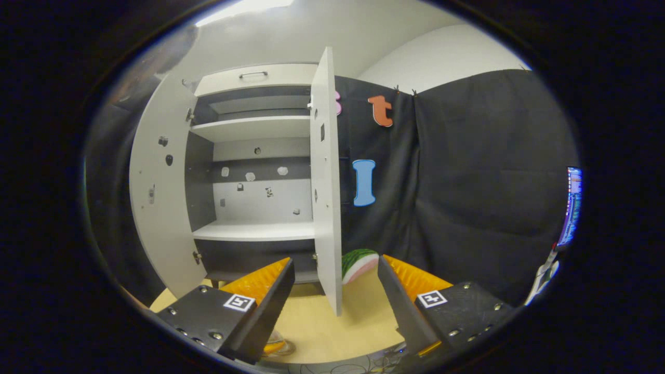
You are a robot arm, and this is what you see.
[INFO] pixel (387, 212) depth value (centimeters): 101.9
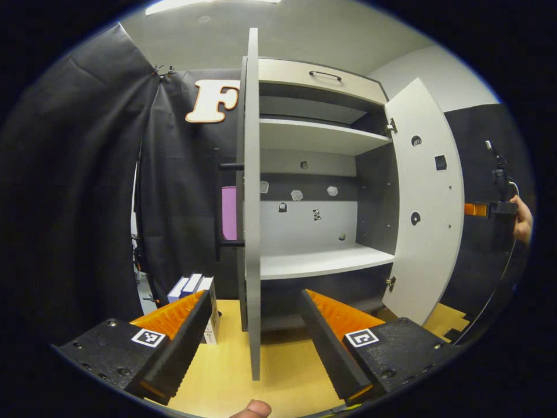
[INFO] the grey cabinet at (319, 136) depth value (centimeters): 55.1
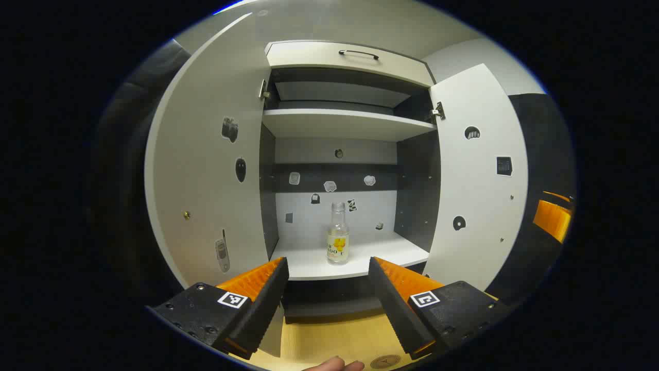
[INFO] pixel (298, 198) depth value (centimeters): 59.7
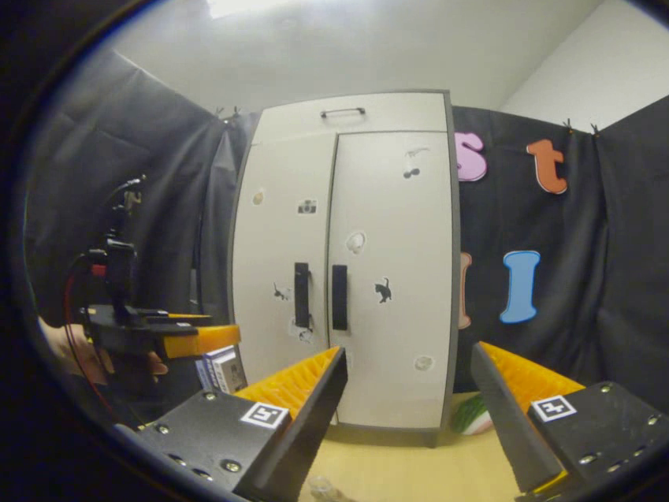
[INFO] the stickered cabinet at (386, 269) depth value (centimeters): 47.5
